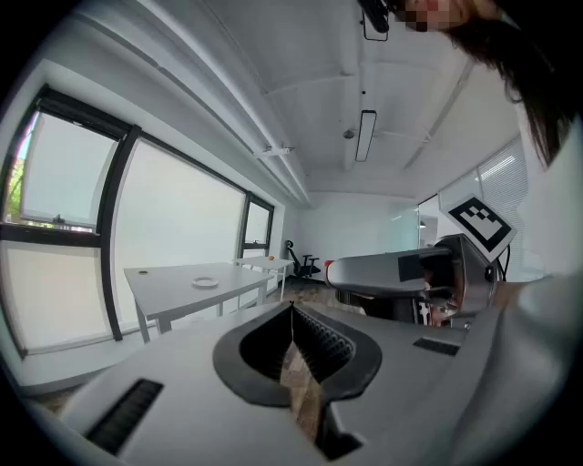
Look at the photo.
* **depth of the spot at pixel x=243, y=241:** 208 cm
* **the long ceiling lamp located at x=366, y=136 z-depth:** 180 cm
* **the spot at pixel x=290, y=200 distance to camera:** 311 cm
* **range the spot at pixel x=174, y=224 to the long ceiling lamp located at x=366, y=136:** 288 cm
